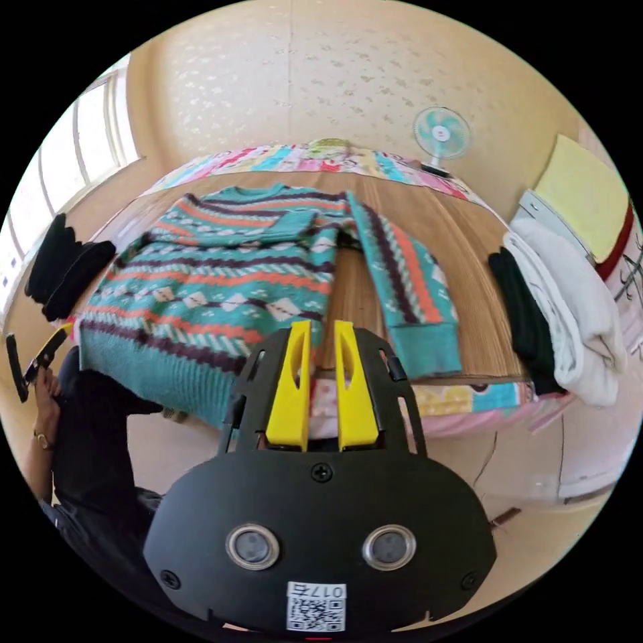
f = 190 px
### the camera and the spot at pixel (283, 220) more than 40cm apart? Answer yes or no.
No.

